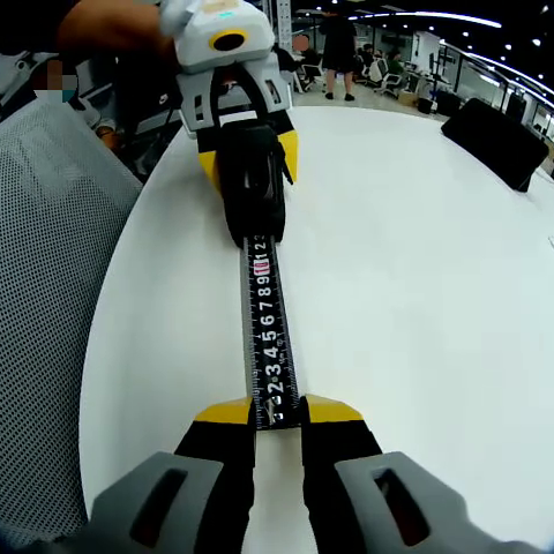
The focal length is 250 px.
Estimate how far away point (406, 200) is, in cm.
21.7
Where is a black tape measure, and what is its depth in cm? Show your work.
Position in the image: (268, 339)
Endpoints: (247, 335), (288, 329)
Apparent span = √((288 - 247)² + (335 - 329)²) = 41 px
True span ≈ 2.4 cm
Distance = focal length · true span / apparent span = 250 · 2.4 / 41 = 14.6 cm
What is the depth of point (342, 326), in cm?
14.7
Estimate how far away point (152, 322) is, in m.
0.159
